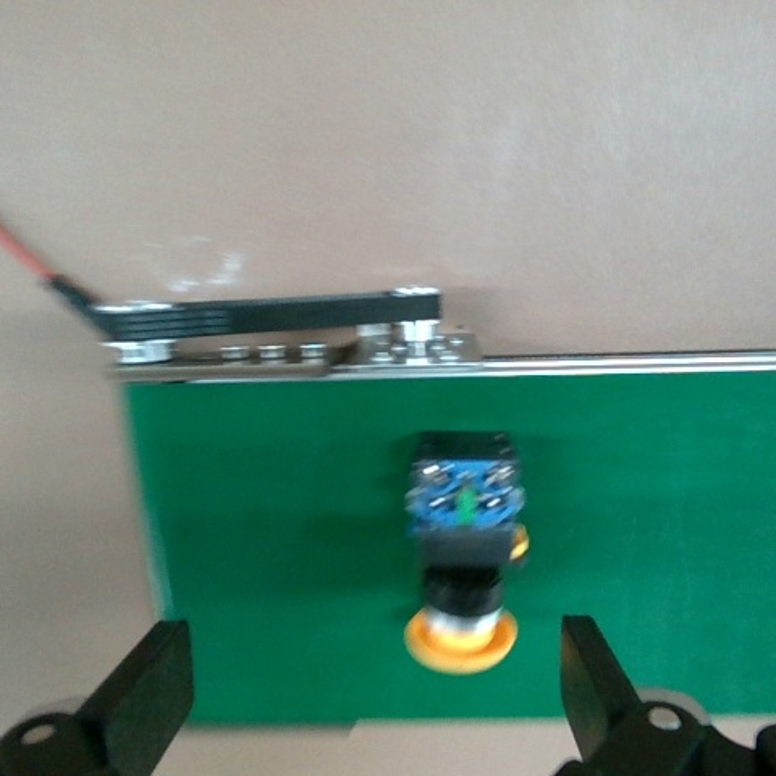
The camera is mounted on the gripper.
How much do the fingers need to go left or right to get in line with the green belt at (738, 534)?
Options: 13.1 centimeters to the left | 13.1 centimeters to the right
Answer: 13.1 centimeters to the right
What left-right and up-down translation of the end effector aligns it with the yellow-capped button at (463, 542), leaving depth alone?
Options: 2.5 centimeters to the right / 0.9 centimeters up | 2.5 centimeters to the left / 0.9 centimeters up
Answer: 2.5 centimeters to the right / 0.9 centimeters up
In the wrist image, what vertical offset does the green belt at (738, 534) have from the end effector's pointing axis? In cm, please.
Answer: 0.3 centimeters up
